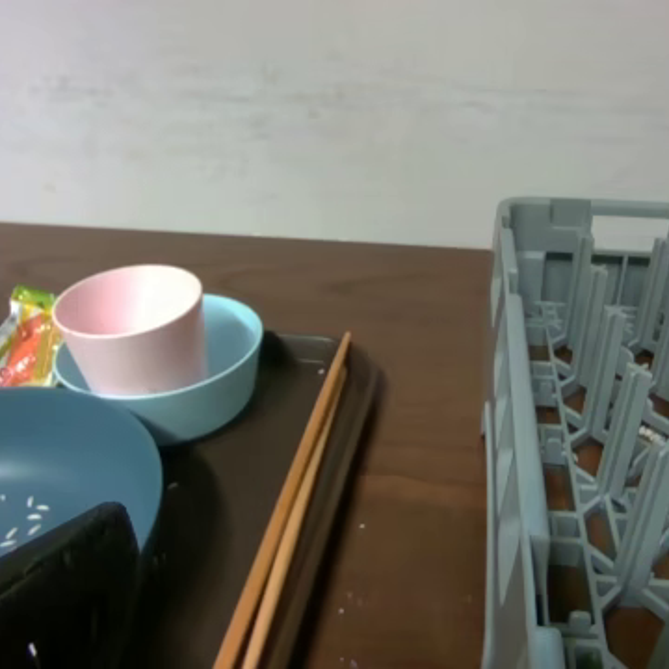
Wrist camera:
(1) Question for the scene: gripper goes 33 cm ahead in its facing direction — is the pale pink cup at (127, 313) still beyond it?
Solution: No
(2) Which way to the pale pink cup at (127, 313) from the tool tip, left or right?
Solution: The pale pink cup at (127, 313)? left.
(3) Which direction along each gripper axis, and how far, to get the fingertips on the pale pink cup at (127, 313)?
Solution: It's 17.2 cm left, 6.3 cm down and 24.7 cm forward.
